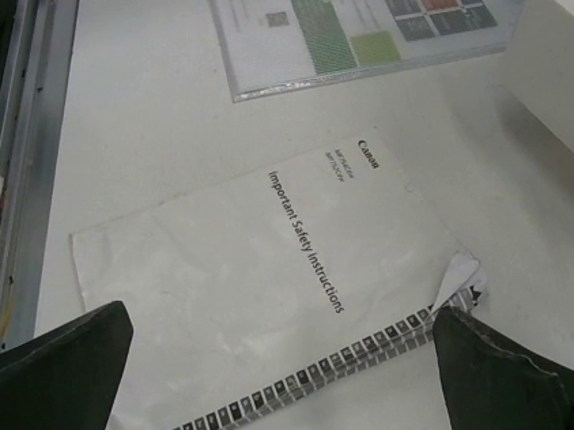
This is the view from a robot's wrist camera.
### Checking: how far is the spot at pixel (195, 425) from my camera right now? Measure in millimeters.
It's roughly 321 mm from the lens.

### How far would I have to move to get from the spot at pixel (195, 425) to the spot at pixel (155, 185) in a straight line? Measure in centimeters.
Approximately 19 cm.

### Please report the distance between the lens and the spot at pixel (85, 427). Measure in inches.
The depth is 5 in.

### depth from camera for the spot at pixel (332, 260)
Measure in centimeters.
Roughly 38 cm from the viewpoint.

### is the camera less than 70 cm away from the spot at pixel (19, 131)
Yes.

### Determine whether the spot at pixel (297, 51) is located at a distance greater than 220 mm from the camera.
Yes.

